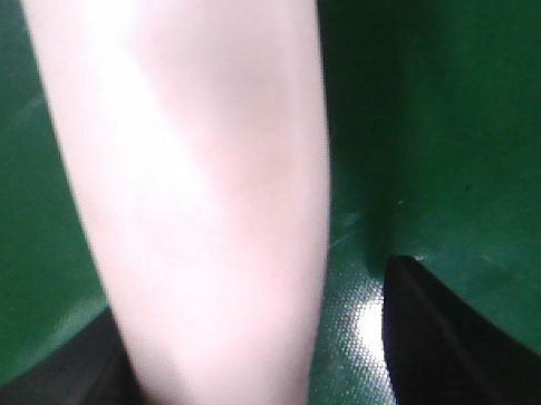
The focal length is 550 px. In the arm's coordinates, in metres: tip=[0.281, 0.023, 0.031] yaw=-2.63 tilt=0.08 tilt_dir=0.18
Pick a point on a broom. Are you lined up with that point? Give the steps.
Broom: pixel (199, 158)
Going straight down, the gripper lands at: (274, 300)
Offset right in the image ~ -0.010 m
Offset up in the image ~ 0.044 m
Image right, in the arm's axes = (cos(yaw), sin(yaw)) = (cos(-2.63), sin(-2.63)) = (-0.872, -0.490)
Image up, in the arm's axes = (-sin(yaw), cos(yaw)) = (0.490, -0.872)
Move = offset right * image right + offset up * image up = -0.010 * (-0.872, -0.490) + 0.044 * (0.490, -0.872) = (0.030, -0.033) m
New position = tip + move = (0.281, 0.023) + (0.030, -0.033) = (0.311, -0.010) m
Distance to move = sqrt(0.030**2 + (-0.033)**2) = 0.045 m
Lined up (within 0.02 m)? 0.045 >= 0.02, so no
